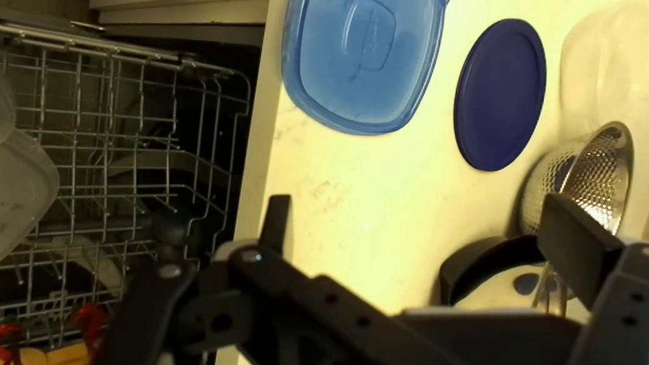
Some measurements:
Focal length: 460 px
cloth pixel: not in this picture
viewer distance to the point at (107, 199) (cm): 68.3
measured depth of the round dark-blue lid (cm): 54.2
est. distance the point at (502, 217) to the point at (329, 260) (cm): 30.1
